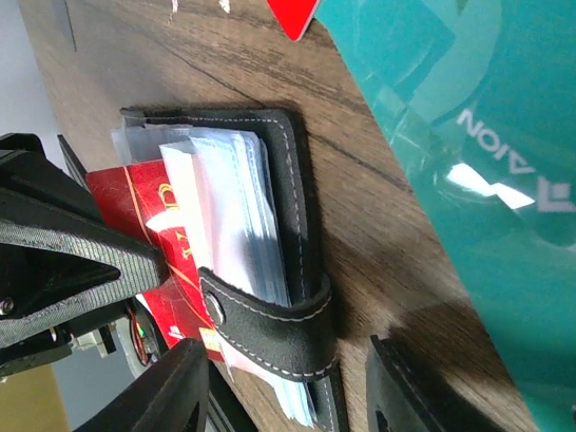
How far into the scene is the big teal card seen at (494,118), counting from the camera? Give it in cm. Answer in JSON.
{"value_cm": 5.4}
Along the viewing direction, how far away is the spot at (515,380)? Give it in cm. Answer in JSON.
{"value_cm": 6.8}
Need depth of the spot at (438,163) from the camera. Give it in cm. Answer in JSON.
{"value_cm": 6.5}
how much further is the spot at (234,44) than the spot at (388,107) from the cam
Give it in cm. Answer in JSON.
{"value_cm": 3.6}
